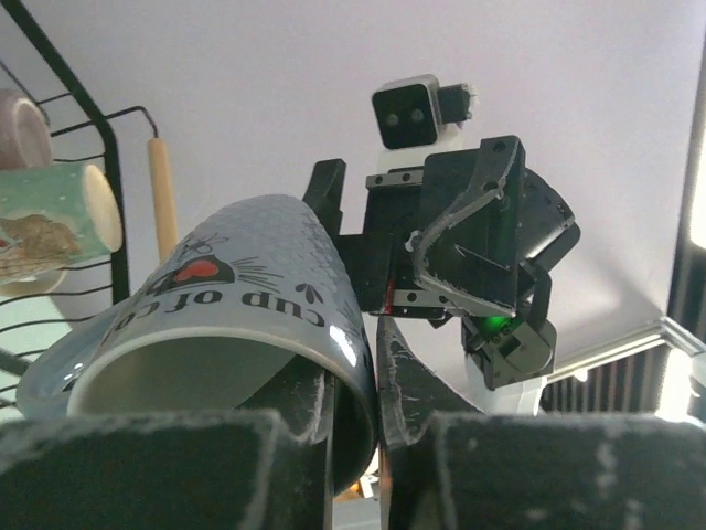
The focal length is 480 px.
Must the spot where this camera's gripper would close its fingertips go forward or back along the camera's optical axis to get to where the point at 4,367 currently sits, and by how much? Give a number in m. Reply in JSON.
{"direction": "forward", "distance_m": 0.103}

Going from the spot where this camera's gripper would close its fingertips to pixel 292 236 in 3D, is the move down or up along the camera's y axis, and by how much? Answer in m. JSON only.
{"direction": "up", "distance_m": 0.026}

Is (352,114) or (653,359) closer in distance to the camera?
(352,114)

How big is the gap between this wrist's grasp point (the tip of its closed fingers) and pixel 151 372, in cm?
6.3

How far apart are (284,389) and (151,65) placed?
541mm

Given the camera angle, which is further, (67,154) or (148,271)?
(148,271)

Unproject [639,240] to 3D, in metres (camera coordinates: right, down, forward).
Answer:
(0.504, -0.044, 0.811)

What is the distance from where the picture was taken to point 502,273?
0.236 metres

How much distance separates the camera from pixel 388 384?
0.088m

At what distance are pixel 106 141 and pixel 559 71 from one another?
56.7cm

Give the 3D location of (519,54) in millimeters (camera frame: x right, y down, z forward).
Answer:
(216, -273, 607)

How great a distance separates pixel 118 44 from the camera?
0.508m

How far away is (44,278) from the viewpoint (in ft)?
1.384

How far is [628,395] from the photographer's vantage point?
321.1 centimetres

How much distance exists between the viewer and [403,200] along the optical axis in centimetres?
31.0

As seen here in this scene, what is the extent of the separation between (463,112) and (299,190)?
0.354m

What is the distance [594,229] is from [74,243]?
0.742 m

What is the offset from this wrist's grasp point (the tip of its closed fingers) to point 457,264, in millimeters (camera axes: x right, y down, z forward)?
(43, -19, 61)

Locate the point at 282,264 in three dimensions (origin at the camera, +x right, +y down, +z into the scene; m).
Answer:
(-0.018, 0.000, 0.121)

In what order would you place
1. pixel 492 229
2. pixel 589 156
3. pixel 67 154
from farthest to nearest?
pixel 589 156, pixel 67 154, pixel 492 229

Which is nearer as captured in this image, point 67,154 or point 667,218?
point 67,154

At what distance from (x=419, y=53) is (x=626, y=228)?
18.92 inches

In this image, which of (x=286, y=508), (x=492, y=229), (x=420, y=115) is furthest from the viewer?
(x=420, y=115)

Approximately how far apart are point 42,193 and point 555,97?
615mm

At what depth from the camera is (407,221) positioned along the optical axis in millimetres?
303

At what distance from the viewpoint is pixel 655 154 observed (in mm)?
728

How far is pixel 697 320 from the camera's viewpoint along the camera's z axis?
228.2 centimetres
